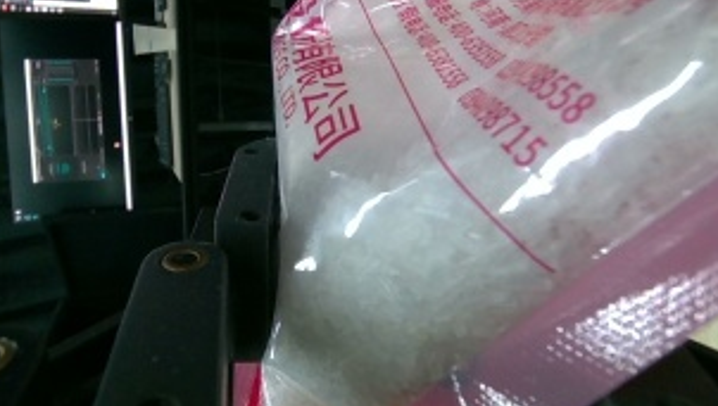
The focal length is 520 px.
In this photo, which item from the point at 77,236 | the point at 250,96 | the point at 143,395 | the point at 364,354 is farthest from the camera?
the point at 250,96

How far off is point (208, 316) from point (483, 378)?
34 mm

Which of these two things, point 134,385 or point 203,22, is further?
point 203,22

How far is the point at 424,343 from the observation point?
0.067 metres

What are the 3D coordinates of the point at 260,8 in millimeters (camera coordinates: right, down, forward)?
(-220, -433, 1116)

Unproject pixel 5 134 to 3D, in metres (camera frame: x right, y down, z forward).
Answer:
(-1.056, -0.205, 1.443)

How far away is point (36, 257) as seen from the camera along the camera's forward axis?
179.8 centimetres

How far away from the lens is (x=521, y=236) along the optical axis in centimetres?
6.1

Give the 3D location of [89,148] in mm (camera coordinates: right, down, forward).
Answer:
(-833, -168, 1518)

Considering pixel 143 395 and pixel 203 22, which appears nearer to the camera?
pixel 143 395

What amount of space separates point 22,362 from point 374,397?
44 millimetres

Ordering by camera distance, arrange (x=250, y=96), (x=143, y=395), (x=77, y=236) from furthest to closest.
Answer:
(x=250, y=96), (x=77, y=236), (x=143, y=395)

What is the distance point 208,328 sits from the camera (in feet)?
0.202

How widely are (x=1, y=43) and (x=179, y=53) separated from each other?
26.36 inches

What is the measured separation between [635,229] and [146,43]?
4.648 feet

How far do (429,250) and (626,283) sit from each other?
2.2 cm

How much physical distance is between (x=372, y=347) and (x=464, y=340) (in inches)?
0.54

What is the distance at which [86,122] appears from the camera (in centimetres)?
150.2

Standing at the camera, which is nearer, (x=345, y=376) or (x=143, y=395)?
(x=143, y=395)

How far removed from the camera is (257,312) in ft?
0.273

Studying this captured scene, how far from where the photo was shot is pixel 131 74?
153.6 centimetres

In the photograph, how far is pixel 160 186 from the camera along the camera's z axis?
5.581 feet

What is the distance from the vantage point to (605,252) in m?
0.056
